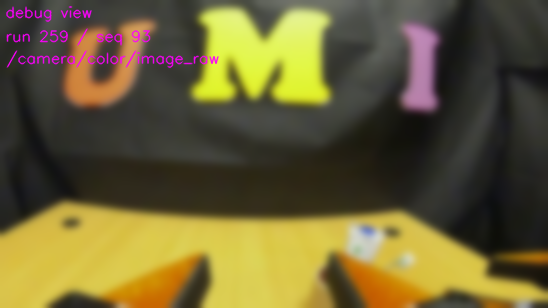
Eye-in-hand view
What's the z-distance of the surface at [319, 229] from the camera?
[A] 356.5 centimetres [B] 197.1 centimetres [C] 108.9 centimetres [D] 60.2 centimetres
D
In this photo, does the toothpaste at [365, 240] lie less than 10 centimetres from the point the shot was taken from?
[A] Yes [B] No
B
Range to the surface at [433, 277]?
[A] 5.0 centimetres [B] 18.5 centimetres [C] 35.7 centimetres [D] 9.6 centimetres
C
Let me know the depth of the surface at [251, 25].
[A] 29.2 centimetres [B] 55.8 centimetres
B
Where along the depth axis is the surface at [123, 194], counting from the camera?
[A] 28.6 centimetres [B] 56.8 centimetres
B
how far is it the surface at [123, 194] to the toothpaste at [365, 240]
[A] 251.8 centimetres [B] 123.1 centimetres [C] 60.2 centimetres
C
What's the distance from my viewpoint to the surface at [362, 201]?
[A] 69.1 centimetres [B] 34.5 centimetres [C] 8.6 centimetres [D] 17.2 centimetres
A
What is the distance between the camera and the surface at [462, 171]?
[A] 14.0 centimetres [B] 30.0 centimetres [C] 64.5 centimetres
C
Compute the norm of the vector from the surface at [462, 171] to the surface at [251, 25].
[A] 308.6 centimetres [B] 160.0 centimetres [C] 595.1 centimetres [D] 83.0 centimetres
D
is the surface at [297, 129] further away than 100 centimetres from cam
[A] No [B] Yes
A
